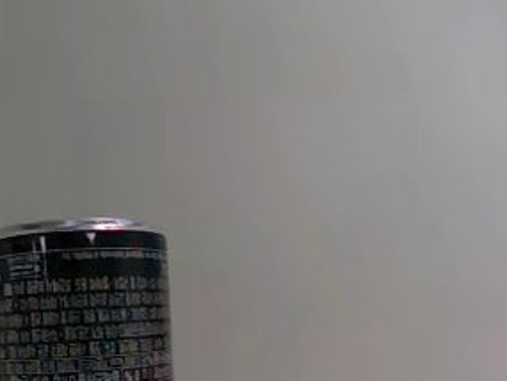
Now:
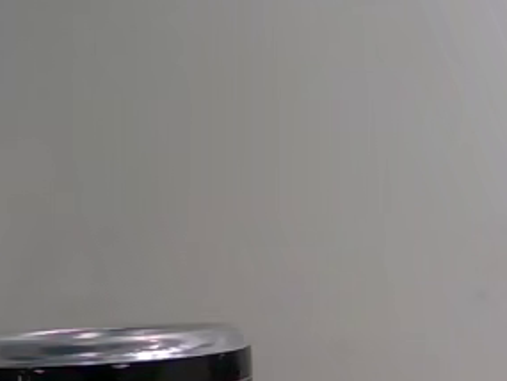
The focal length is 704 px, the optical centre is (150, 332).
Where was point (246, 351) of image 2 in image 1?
[162, 236]
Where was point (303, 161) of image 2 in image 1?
[200, 140]
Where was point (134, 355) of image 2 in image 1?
[100, 226]
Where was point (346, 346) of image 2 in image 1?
[231, 265]
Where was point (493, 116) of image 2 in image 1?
[331, 118]
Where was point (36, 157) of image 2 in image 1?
[28, 127]
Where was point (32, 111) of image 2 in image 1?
[26, 98]
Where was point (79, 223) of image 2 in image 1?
[55, 171]
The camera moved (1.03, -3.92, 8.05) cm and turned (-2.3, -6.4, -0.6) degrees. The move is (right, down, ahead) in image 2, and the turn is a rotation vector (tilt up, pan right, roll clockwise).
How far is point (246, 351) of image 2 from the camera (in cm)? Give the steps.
In image 1: (162, 236)
Lens distortion: small
Corrected for the turn = (162, 236) rotated by (2.3, 6.4, 0.6) degrees = (243, 207)
Parallax in y = 207 − 351 = -144 px
Pixels from centre = 207 − 332 = -125 px
Depth = (focal length × move down − pixels from centre × move ahead) / parallax = (704 × (-3.92) − (-125) × 8.05) / (-144) = (-2759.68 − (-1006.25)) / (-144) = -1753.43 / (-144) = 12.2 cm
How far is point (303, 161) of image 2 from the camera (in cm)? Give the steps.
In image 1: (200, 140)
Lens distortion: small
Corrected for the turn = (200, 140) rotated by (2.3, 6.4, 0.6) degrees = (283, 107)
Parallax in y = 107 − 161 = -54 px
Pixels from centre = 107 − 332 = -225 px
Depth = (focal length × move down − pixels from centre × move ahead) / parallax = (704 × (-3.92) − (-225) × 8.05) / (-54) = (-2759.68 − (-1811.25)) / (-54) = -948.43 / (-54) = 17.6 cm
